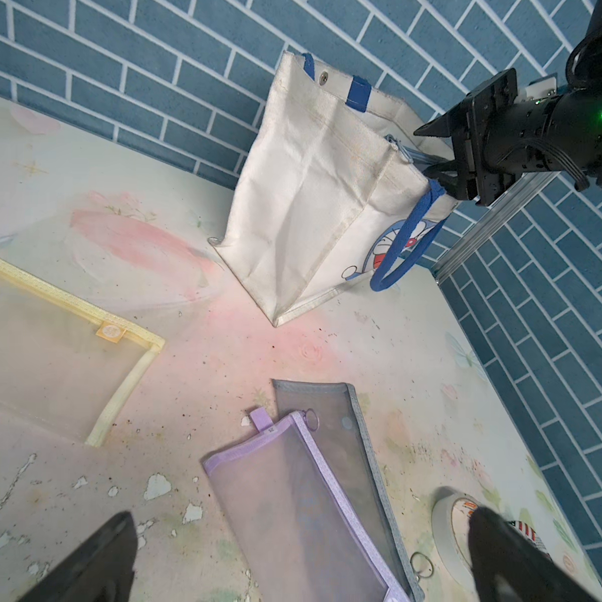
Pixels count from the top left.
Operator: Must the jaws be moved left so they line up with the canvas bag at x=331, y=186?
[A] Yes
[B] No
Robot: B
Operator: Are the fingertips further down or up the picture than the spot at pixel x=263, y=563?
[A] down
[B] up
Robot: B
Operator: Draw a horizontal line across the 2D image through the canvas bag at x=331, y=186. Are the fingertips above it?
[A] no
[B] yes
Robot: A
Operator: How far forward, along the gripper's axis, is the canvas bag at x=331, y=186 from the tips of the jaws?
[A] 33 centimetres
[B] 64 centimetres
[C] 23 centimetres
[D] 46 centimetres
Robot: A
